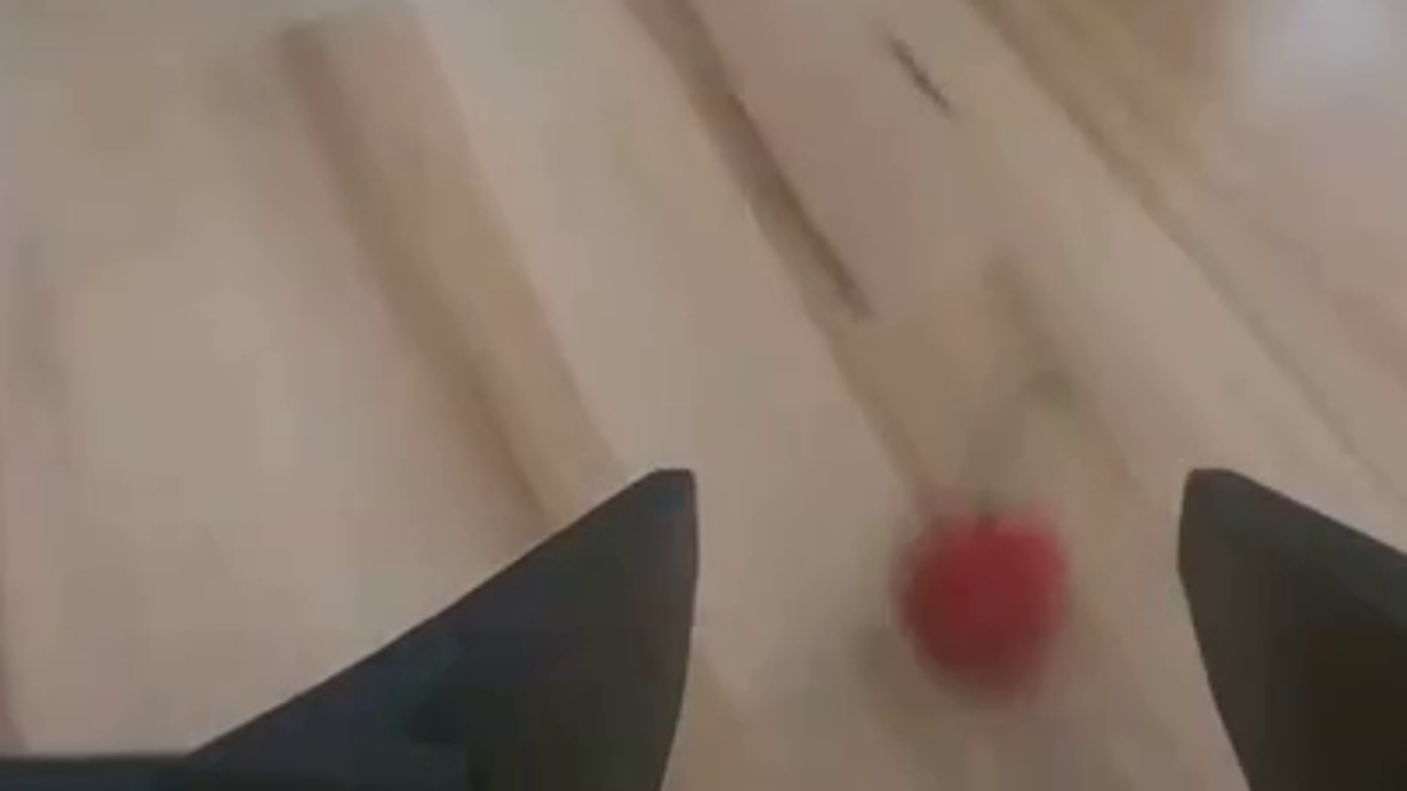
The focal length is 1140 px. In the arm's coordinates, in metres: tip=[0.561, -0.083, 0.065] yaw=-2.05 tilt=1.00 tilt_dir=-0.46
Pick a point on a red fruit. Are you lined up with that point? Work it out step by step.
Red fruit: at (981, 593)
Where the gripper would land if lowered vertically: (935, 730)
Error right in the image: about 0.008 m
Error up in the image: about 0.018 m
Image right, in the arm's axes = (cos(yaw), sin(yaw)) = (cos(-2.05), sin(-2.05)) = (-0.461, -0.887)
Image up, in the arm's axes = (-sin(yaw), cos(yaw)) = (0.887, -0.461)
Move = error right * image right + error up * image up = 0.008 * (-0.461, -0.887) + 0.018 * (0.887, -0.461) = (0.012, -0.015) m
Goal = tip + move = (0.561, -0.083) + (0.012, -0.015) = (0.573, -0.098) m
Distance to move = sqrt(0.012^2 + (-0.015)^2) = 0.019 m
Lined up (within 0.02 m)? 0.019 < 0.02, so yes
